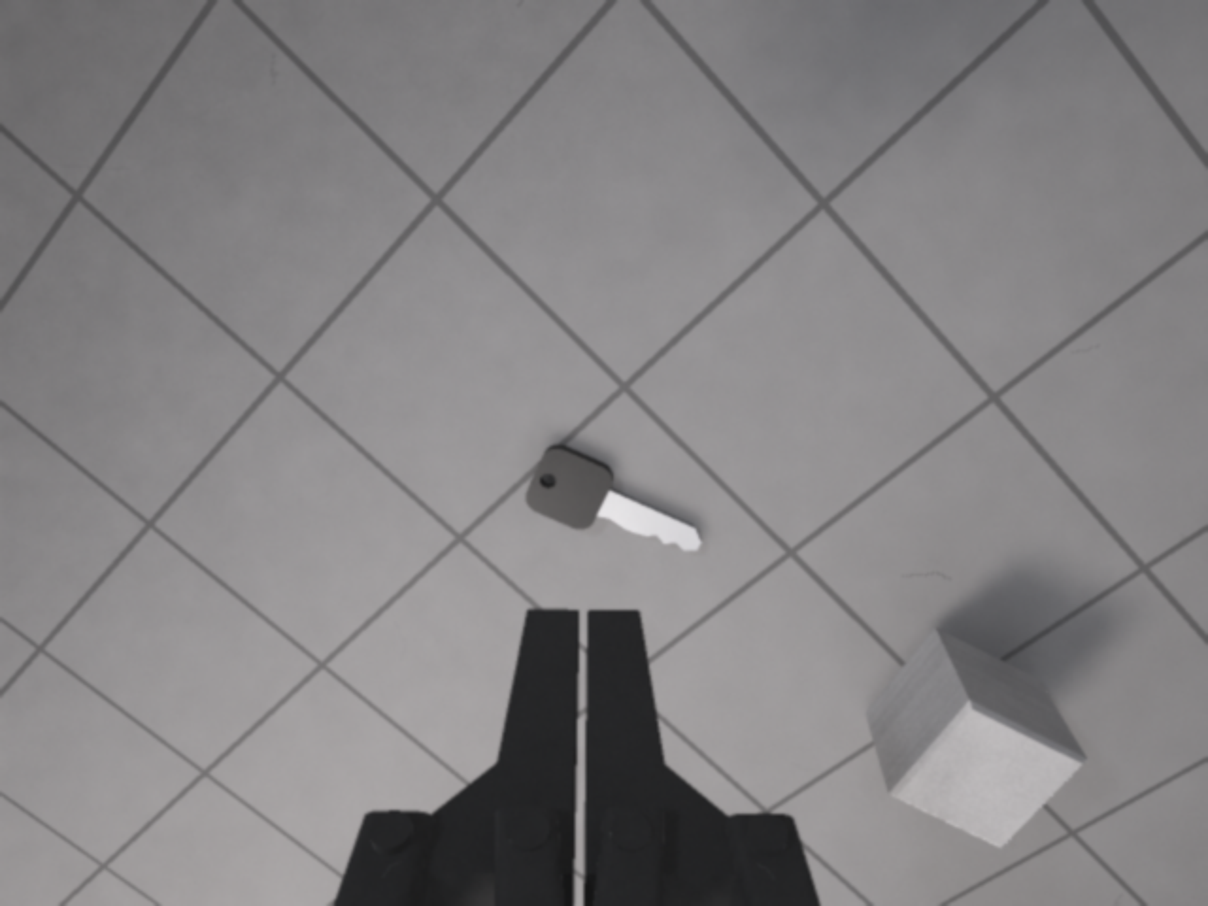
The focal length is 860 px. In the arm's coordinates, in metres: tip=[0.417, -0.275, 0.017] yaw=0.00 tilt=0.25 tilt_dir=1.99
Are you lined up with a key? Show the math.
Key: at (597, 497)
Going straight down, the gripper lands at: (622, 438)
Gap right in the image ~ -0.005 m
Gap up in the image ~ -0.014 m
Image right, in the arm's axes = (cos(yaw), sin(yaw)) = (cos(0.00), sin(0.00)) = (1.000, 0.000)
Image up, in the arm's axes = (-sin(yaw), cos(yaw)) = (0.000, 1.000)
Move = gap right * image right + gap up * image up = -0.005 * (1.000, 0.000) + (-0.014) * (0.000, 1.000) = (-0.005, -0.014) m
Target = tip + move = (0.417, -0.275) + (-0.005, -0.014) = (0.412, -0.289) m
Distance to move = sqrt((-0.005)**2 + (-0.014)**2) = 0.015 m
Lined up (within 0.02 m)? 0.015 < 0.02, so yes
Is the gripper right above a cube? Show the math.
Cube: at (971, 738)
Going straight down, the gripper lands at: (622, 438)
Gap right in the image ~ 0.083 m
Gap up in the image ~ -0.055 m
Image right, in the arm's axes = (cos(yaw), sin(yaw)) = (cos(0.00), sin(0.00)) = (1.000, 0.000)
Image up, in the arm's axes = (-sin(yaw), cos(yaw)) = (0.000, 1.000)
Move = gap right * image right + gap up * image up = 0.083 * (1.000, 0.000) + (-0.055) * (0.000, 1.000) = (0.083, -0.055) m
Target = tip + move = (0.417, -0.275) + (0.083, -0.055) = (0.500, -0.330) m
Distance to move = sqrt(0.083**2 + (-0.055)**2) = 0.100 m
Lined up (within 0.02 m)? 0.100 >= 0.02, so no
